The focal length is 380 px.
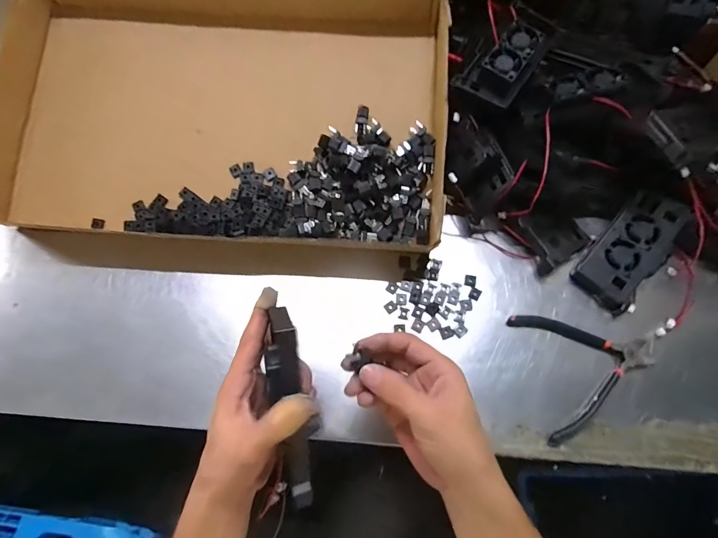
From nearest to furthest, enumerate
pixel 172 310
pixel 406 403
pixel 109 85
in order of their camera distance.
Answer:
1. pixel 406 403
2. pixel 172 310
3. pixel 109 85

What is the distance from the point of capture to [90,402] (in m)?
0.406

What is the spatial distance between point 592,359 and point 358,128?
37.0cm

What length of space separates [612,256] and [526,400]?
19.2cm

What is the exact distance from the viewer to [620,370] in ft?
1.222

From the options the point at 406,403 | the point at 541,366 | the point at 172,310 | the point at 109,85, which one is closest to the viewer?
the point at 406,403

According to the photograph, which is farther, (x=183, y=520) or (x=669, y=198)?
(x=669, y=198)

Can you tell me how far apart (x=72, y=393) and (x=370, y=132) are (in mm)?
440

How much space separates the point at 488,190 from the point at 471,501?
0.311 m

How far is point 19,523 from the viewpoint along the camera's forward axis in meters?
0.507

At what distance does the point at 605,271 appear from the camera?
1.343ft

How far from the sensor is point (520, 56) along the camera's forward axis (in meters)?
0.423

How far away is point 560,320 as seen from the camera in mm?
404

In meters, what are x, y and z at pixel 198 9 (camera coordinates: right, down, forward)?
(-0.219, -0.357, 0.536)

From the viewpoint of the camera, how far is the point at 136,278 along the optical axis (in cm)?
43.5

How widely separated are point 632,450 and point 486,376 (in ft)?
0.493

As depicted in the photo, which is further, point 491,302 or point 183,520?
point 491,302

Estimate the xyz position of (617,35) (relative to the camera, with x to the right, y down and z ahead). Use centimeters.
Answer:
(31.5, -28.2, 45.4)

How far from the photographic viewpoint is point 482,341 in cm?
39.6

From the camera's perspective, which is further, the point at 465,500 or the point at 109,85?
the point at 109,85

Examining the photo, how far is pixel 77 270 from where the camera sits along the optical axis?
43.7 centimetres

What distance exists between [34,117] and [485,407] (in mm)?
634

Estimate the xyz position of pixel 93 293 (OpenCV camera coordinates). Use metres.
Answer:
(-0.299, 0.028, 0.434)
